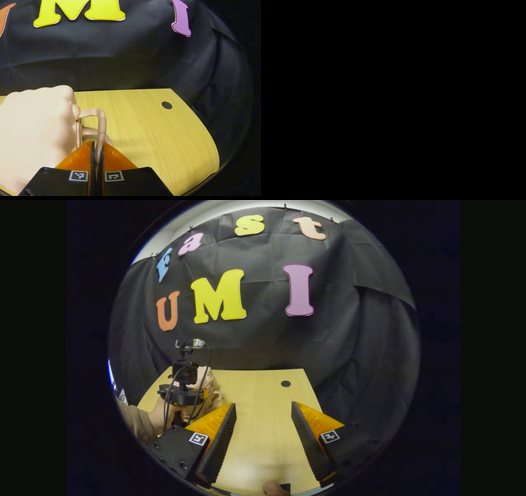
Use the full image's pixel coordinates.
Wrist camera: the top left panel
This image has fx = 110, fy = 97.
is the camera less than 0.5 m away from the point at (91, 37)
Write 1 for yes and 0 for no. 1
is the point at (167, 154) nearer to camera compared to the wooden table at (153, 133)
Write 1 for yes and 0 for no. 1
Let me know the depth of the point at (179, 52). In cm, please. 44.5 cm.
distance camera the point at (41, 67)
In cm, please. 27.6 cm.
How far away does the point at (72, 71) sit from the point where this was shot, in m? 0.340 m.
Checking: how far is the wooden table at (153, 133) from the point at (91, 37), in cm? 41.1 cm.
